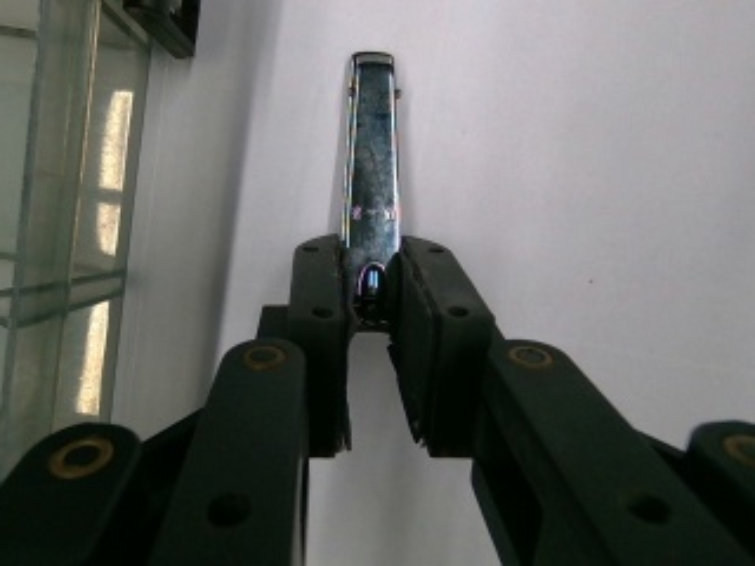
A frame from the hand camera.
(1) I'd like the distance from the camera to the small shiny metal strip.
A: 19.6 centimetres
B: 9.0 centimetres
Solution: B
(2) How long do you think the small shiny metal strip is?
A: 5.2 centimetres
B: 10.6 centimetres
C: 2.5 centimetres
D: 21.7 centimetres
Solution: A
